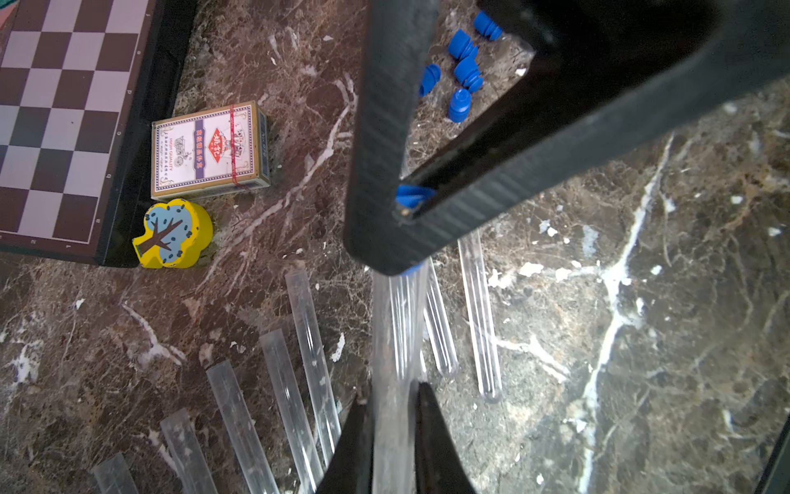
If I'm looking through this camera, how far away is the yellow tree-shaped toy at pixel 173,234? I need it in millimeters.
209mm
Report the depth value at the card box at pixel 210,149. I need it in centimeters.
21.1cm
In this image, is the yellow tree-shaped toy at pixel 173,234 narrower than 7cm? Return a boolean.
true
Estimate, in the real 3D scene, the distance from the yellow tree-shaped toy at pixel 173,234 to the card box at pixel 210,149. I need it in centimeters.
6.6cm
